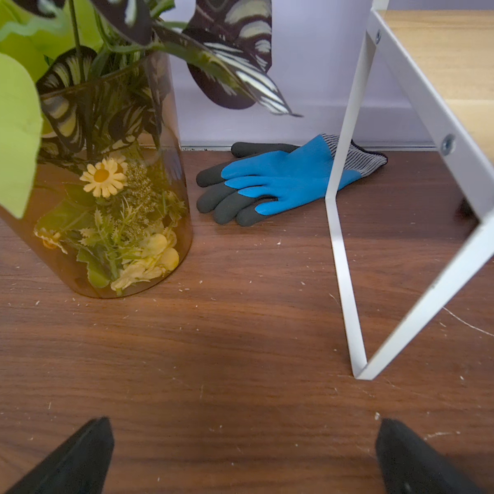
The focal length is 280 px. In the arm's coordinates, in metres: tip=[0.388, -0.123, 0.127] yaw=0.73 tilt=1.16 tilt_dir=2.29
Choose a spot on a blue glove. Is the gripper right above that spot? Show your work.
Blue glove: pixel (283, 177)
Spot straight below the gripper: (235, 466)
Error right in the image ≈ 0.055 m
Error up in the image ≈ 0.258 m
Image right, in the arm's axes = (cos(yaw), sin(yaw)) = (cos(0.73), sin(0.73)) = (0.745, 0.667)
Image up, in the arm's axes = (-sin(yaw), cos(yaw)) = (-0.667, 0.745)
Move = error right * image right + error up * image up = 0.055 * (0.745, 0.667) + 0.258 * (-0.667, 0.745) = (-0.131, 0.229) m
Target = tip + move = (0.388, -0.123) + (-0.131, 0.229) = (0.257, 0.106) m
Distance to move = sqrt((-0.131)^2 + 0.229^2) = 0.264 m
Lined up (within 0.02 m)? 0.264 >= 0.02, so no
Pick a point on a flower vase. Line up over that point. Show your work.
Flower vase: pixel (104, 223)
Spot straight below the gripper: (235, 466)
Error right in the image ≈ -0.096 m
Error up in the image ≈ 0.131 m
Image right, in the arm's axes = (cos(yaw), sin(yaw)) = (cos(0.73), sin(0.73)) = (0.745, 0.667)
Image up, in the arm's axes = (-sin(yaw), cos(yaw)) = (-0.667, 0.745)
Move = error right * image right + error up * image up = -0.096 * (0.745, 0.667) + 0.131 * (-0.667, 0.745) = (-0.159, 0.034) m
Target = tip + move = (0.388, -0.123) + (-0.159, 0.034) = (0.229, -0.089) m
Distance to move = sqrt((-0.159)^2 + 0.034^2) = 0.163 m
Already lined up (within 0.02 m)? 0.163 >= 0.02, so no
